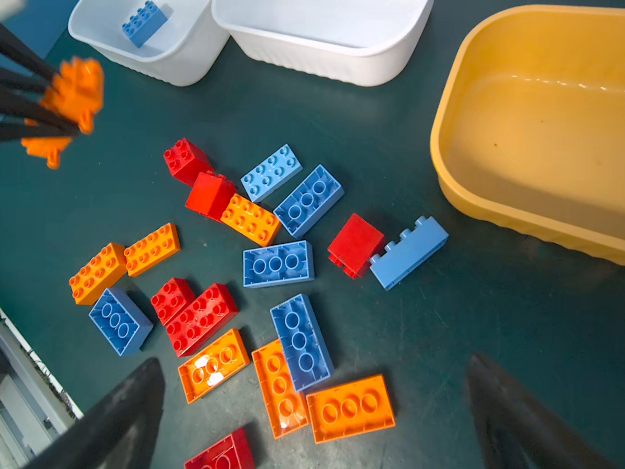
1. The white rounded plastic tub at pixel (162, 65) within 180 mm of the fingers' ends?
no
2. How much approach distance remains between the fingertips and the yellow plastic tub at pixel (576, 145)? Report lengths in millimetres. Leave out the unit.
196
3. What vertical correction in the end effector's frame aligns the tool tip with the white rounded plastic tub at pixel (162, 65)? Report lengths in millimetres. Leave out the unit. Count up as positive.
68
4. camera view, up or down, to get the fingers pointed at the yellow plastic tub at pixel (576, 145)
up
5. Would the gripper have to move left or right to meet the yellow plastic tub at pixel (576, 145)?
right
